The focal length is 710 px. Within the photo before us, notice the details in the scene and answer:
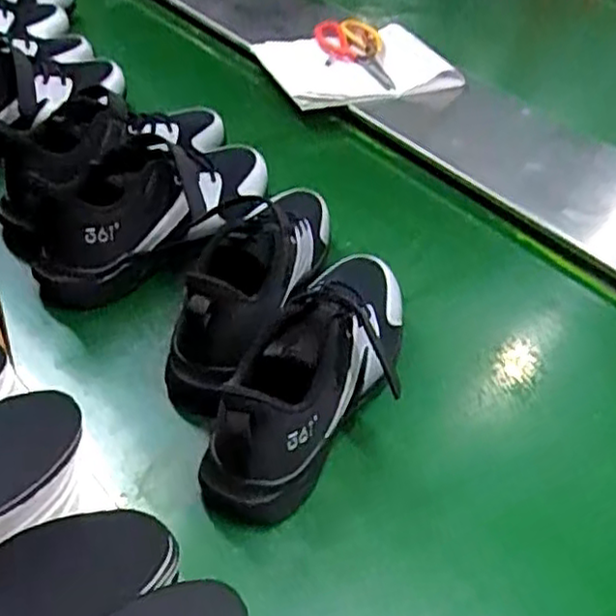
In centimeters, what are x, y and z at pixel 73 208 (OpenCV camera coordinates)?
(-21.2, -9.0, 64.9)

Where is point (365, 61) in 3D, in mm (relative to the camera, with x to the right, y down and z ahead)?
(83, -357, 1028)

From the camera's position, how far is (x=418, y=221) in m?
0.838

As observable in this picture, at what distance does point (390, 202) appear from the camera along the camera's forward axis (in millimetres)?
853

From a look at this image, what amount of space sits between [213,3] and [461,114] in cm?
67.6

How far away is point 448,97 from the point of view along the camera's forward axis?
39.56 inches

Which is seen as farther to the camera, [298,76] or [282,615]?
[298,76]

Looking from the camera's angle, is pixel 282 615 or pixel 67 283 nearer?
pixel 282 615

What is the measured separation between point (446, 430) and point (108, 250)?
0.351m

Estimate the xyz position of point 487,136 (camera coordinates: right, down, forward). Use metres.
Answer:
(0.254, -0.242, 0.996)

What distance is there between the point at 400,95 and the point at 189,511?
66.7 cm

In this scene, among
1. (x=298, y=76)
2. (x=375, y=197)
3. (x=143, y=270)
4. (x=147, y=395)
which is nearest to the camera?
(x=147, y=395)

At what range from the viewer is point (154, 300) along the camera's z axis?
2.287 feet

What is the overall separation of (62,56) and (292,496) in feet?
2.103

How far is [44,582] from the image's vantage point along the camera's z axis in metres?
0.412

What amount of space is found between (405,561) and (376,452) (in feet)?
0.318

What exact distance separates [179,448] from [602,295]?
1.626ft

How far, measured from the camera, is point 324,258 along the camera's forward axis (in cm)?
71.3

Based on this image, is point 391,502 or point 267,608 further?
point 391,502

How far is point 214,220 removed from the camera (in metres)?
0.662

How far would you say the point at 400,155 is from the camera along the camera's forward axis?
96.8cm

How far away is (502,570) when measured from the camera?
1.742 ft

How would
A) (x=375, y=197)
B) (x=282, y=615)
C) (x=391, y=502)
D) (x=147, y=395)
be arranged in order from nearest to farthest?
(x=282, y=615) → (x=391, y=502) → (x=147, y=395) → (x=375, y=197)
